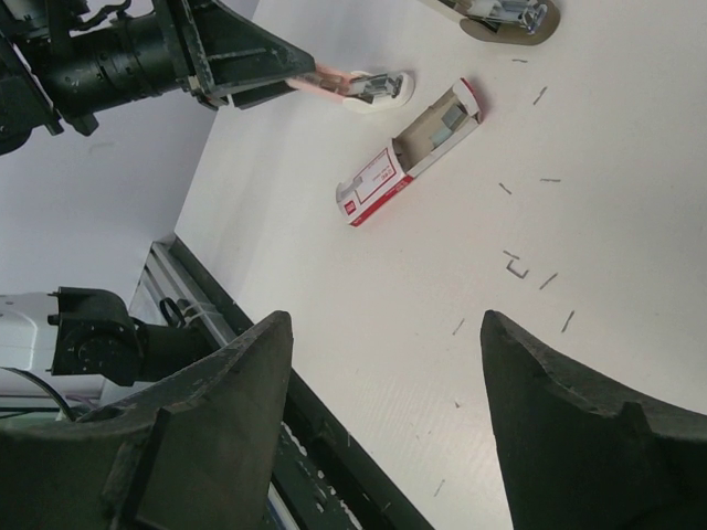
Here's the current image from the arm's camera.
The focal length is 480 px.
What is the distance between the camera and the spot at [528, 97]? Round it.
From the viewpoint of this photo, the spot at [528, 97] is 0.29 meters away.

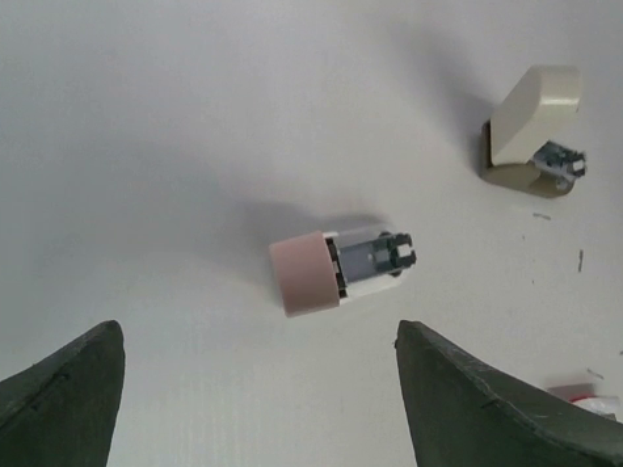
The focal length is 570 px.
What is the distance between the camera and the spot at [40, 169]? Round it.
From the viewpoint of this photo, the spot at [40, 169] is 0.19 meters away.

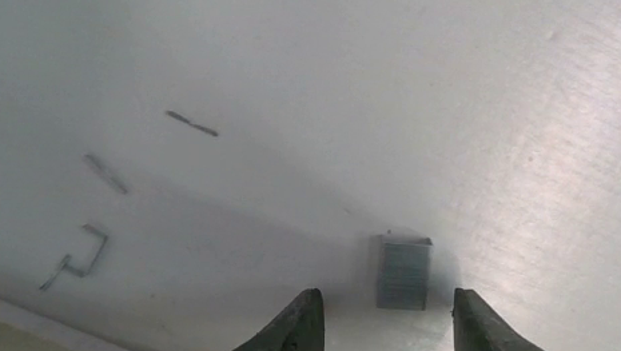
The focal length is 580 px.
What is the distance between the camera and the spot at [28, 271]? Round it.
From the viewpoint of this photo, the spot at [28, 271] is 0.15 meters away.

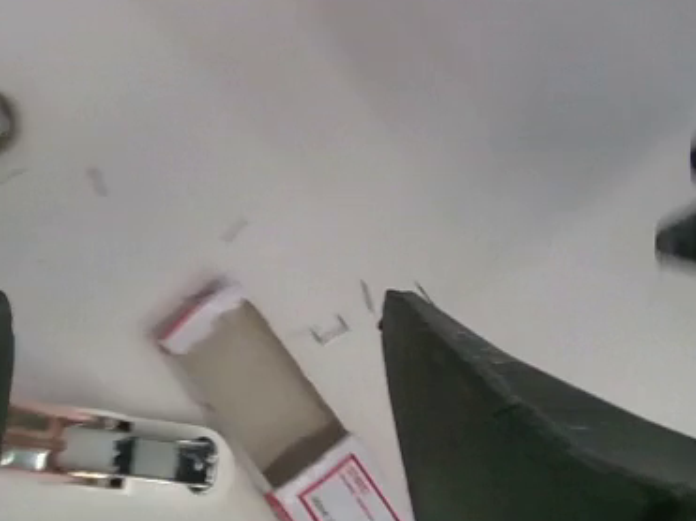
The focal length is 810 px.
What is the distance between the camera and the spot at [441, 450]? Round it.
From the viewpoint of this photo, the spot at [441, 450] is 0.12 meters away.

